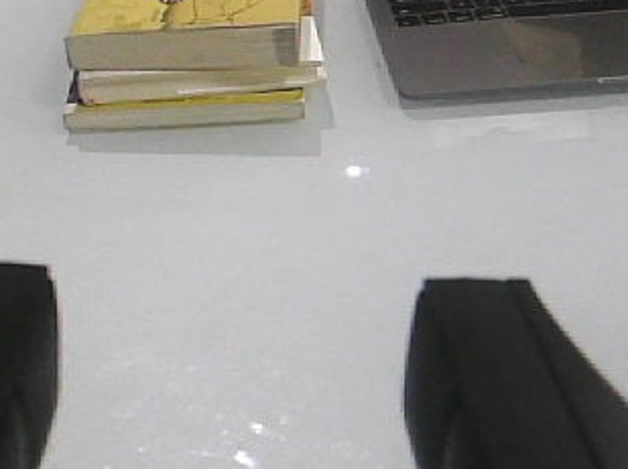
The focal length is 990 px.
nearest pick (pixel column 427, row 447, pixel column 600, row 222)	Pixel column 427, row 447.
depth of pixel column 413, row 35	0.695 metres.
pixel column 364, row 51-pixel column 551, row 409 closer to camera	Pixel column 551, row 409.
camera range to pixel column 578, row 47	0.674 metres.
